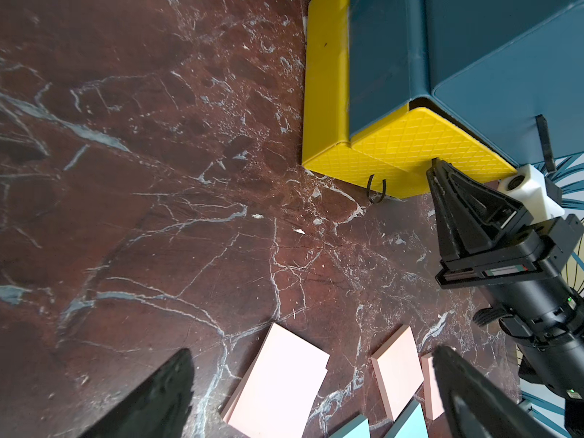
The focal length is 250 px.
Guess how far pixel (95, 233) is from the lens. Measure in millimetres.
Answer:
182 millimetres
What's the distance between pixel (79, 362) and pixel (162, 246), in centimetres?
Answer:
8.1 centimetres
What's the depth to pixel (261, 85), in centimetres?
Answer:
26.7 centimetres
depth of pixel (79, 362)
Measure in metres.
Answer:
0.169 metres
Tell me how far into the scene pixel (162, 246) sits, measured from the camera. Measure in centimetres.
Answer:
20.1 centimetres
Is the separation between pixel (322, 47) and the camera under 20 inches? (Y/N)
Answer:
Y
